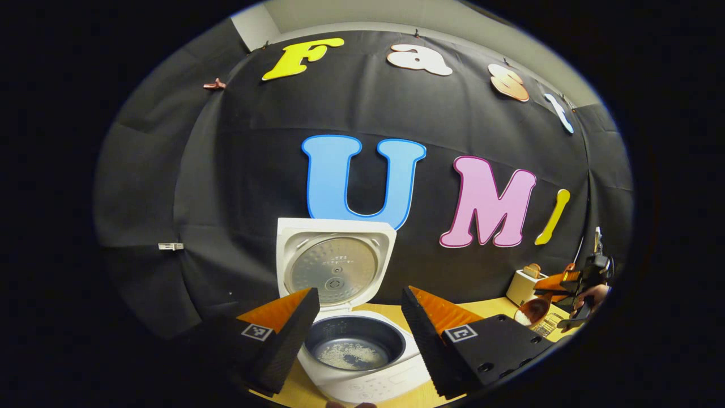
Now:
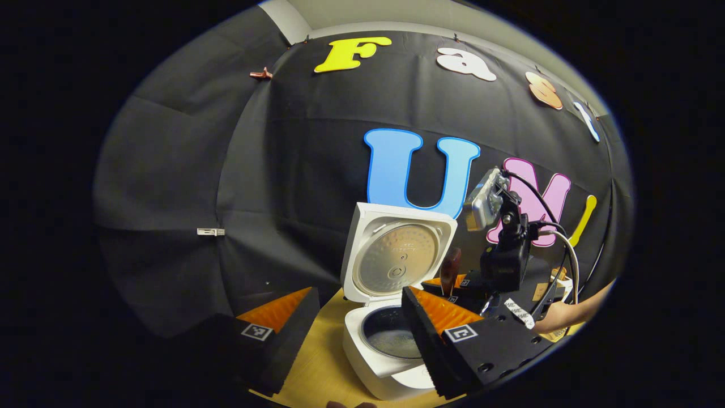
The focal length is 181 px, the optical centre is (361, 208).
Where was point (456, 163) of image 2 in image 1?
[398, 166]
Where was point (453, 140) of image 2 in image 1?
[396, 142]
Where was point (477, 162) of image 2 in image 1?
[423, 163]
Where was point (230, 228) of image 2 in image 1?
[188, 242]
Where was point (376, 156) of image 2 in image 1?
[314, 164]
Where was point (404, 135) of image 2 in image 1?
[342, 140]
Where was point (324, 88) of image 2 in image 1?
[268, 96]
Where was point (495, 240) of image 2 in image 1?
[449, 244]
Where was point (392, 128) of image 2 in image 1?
[331, 134]
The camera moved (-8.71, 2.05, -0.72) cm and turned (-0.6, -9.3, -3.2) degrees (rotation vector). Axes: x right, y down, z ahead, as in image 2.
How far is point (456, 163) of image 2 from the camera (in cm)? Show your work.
In image 1: (398, 166)
Lens distortion: too large to triangulate
Depth ≈ 44.9 cm
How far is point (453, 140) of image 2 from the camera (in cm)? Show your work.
In image 1: (396, 142)
Lens distortion: too large to triangulate
Depth ≈ 43.9 cm
